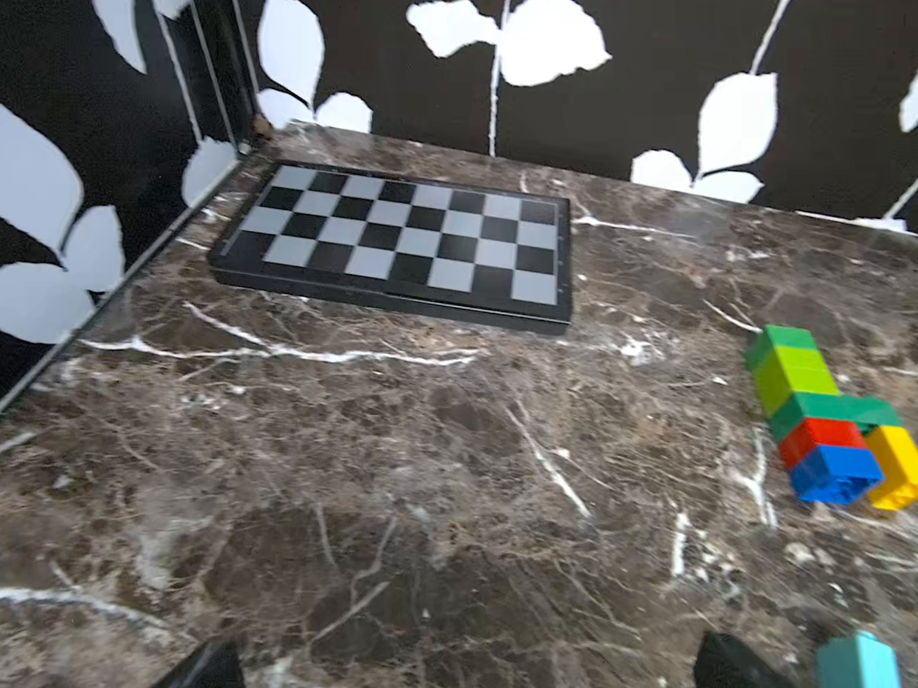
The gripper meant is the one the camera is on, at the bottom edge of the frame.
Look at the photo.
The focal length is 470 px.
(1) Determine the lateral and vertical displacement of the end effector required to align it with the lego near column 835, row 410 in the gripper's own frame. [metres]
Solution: You'd move 0.24 m right and 0.06 m down.
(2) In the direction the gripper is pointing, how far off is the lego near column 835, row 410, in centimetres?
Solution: 20 cm or so.
